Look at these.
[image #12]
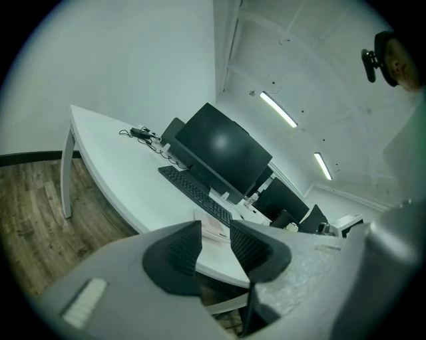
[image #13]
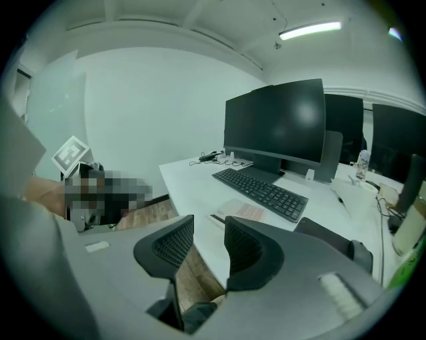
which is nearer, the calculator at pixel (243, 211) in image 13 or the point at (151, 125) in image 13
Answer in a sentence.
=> Between the point at (151, 125) in image 13 and the calculator at pixel (243, 211) in image 13, the nearer to the camera turns out to be the calculator at pixel (243, 211) in image 13.
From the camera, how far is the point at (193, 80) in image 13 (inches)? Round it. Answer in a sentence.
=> The point at (193, 80) in image 13 appears at a camera distance of 50 in.
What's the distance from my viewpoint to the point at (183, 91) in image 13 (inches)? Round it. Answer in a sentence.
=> The distance between the lens and the point at (183, 91) in image 13 is 49 in.
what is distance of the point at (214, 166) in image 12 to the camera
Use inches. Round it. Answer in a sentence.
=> The camera is separated from the point at (214, 166) in image 12 by 22 in.
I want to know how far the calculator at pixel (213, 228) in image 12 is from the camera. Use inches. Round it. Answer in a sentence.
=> Relative to the camera, the calculator at pixel (213, 228) in image 12 sits at a depth of 11 in.
